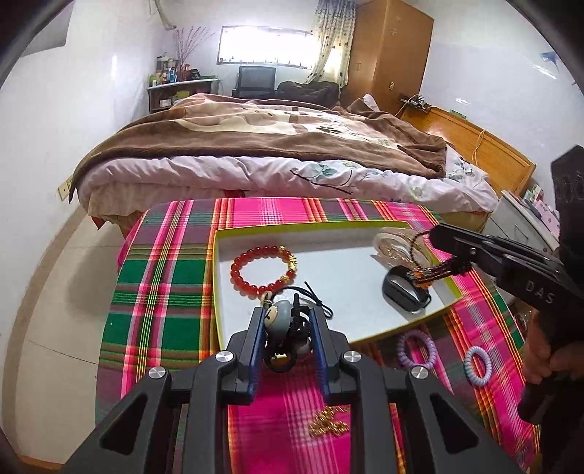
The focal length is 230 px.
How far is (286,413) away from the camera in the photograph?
148mm

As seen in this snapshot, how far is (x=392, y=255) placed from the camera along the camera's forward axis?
27.9 centimetres

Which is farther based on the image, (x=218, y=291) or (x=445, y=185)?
(x=445, y=185)

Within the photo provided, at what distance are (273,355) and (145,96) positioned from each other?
2.618 metres

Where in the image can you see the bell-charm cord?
[283,323]

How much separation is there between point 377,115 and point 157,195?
1816 mm

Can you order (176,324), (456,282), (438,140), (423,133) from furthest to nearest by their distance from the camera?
(423,133) > (438,140) > (456,282) > (176,324)

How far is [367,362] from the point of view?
7.4 cm

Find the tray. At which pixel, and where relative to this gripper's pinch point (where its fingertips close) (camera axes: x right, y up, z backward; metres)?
(369, 337), offset (0.068, -0.035, -0.042)

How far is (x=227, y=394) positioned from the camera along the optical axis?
0.066 meters

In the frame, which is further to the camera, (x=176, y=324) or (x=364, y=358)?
(x=176, y=324)

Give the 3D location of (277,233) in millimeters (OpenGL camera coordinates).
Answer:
(-14, 26, -267)

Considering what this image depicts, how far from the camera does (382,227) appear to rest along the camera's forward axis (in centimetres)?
30.5

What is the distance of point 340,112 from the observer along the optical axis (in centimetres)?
166.2

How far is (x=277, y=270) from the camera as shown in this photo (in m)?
0.252

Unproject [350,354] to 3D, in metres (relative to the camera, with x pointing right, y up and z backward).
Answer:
(0.023, -0.039, -0.079)

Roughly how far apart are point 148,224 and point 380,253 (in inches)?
13.05

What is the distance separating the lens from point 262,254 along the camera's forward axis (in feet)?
0.872

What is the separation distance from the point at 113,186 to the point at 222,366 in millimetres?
679
